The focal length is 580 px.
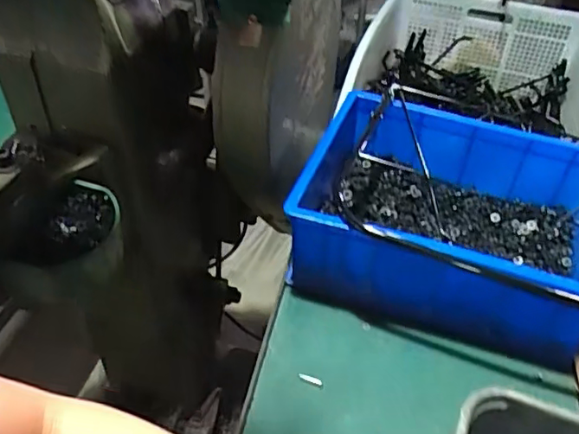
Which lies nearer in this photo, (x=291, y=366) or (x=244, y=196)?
(x=291, y=366)

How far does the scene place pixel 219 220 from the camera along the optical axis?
41.94 inches

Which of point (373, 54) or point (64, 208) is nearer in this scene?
point (64, 208)

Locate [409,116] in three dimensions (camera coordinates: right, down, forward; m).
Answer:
(0.182, -0.152, 0.871)

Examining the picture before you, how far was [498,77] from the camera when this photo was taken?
1.817 m

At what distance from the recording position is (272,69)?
69.0 centimetres

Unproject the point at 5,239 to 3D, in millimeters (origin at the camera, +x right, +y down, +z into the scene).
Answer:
(-301, 25, 645)

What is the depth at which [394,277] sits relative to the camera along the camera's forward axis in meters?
0.705

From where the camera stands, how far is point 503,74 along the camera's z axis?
1.820 m

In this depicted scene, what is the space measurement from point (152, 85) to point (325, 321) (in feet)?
1.394

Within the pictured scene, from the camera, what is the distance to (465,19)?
184.2 centimetres

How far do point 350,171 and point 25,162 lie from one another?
0.435 m

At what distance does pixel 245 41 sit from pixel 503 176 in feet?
1.440

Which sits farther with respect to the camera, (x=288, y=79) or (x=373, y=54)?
(x=373, y=54)

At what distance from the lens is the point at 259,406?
0.663 m

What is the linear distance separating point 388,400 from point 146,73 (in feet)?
1.840

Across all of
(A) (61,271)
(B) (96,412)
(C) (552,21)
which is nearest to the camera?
(B) (96,412)

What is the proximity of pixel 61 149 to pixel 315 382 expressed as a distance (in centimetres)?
42.5

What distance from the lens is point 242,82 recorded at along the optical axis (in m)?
0.756

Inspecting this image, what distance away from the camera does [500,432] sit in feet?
1.861

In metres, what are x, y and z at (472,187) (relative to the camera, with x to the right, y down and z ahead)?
(0.287, -0.047, 0.893)

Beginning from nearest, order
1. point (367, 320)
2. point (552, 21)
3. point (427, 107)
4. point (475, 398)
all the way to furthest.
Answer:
1. point (475, 398)
2. point (367, 320)
3. point (427, 107)
4. point (552, 21)

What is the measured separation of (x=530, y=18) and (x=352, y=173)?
3.919ft
